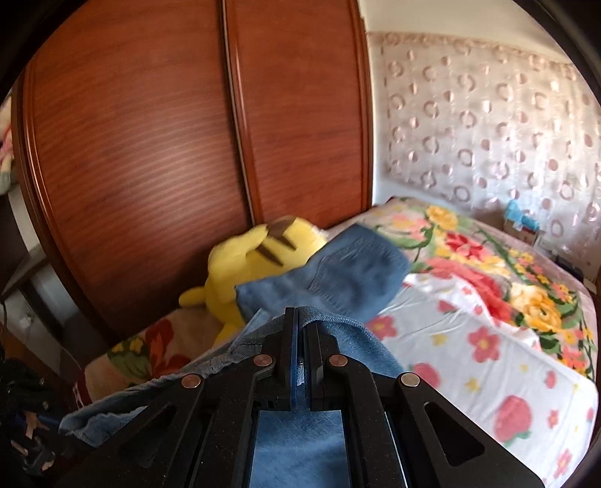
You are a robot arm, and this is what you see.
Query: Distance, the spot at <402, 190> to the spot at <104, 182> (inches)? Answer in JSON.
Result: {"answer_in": 80.2}
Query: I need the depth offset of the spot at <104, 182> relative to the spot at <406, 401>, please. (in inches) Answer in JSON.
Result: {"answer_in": 14.5}
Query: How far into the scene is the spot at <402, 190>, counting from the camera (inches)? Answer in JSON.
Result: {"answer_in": 72.9}
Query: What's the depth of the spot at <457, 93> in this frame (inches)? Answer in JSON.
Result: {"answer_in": 41.1}
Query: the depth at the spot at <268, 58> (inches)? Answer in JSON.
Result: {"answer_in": 21.7}
